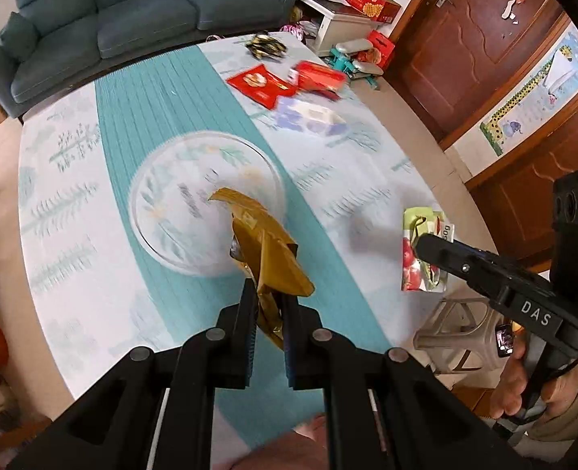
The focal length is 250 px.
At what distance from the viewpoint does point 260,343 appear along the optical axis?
0.840 feet

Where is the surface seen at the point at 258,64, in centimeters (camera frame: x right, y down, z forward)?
(-5.4, -32.2, 39.2)

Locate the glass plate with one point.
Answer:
[155,191]

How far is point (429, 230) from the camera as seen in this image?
0.473ft

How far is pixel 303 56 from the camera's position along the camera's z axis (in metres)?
0.44

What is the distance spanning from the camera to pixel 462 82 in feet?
4.13

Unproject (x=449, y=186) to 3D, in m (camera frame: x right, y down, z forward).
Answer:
(1.098, -0.306, 1.422)

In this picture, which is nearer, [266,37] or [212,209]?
[212,209]

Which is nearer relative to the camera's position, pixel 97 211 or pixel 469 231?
pixel 97 211

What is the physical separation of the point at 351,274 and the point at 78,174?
39.9 cm

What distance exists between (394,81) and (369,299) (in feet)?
6.85

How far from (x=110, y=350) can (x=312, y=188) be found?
32.7 centimetres

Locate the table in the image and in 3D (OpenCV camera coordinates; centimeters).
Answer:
(74, 216), at (-27.4, -1.9, 23.1)

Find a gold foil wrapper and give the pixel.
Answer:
(267, 244)

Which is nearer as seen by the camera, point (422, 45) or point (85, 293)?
point (85, 293)

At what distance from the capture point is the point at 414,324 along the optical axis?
0.31m

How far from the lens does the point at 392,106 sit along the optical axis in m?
1.53

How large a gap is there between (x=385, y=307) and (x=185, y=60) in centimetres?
53.5

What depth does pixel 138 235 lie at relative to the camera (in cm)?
25.3

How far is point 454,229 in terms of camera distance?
1.31 metres
